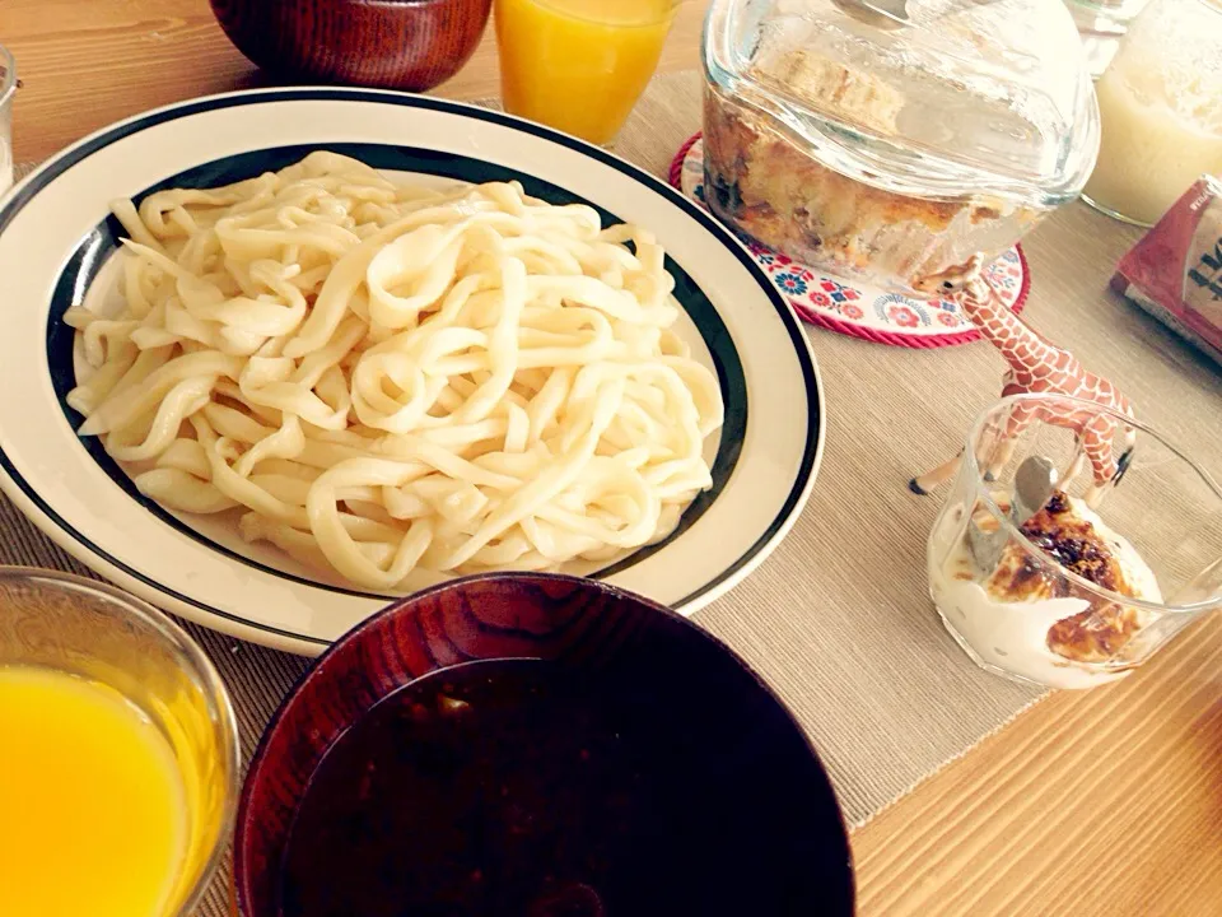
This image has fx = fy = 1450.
Q1. How wide is the giraffe figurine at (1031, 377), so I know how far to open the claw?
[a] 4.8 cm [b] 7.7 cm [c] 12.4 cm [d] 19.9 cm
A1. b

Q2. Now determine: the patterned coaster at (859, 294) or the pile of thick noodle at (396, 371), which is farther from the camera?
[a] the patterned coaster [b] the pile of thick noodle
A2. a

Q3. Length of the pile of thick noodle at (396, 371)?
[a] 22.0 cm [b] 44.9 cm [c] 31.4 cm [d] 15.4 cm
A3. a

Q4. camera to the giraffe figurine at (1031, 377) distance pls
[a] 516.9 cm [b] 114.9 cm [c] 243.8 cm [d] 54.2 cm
A4. d

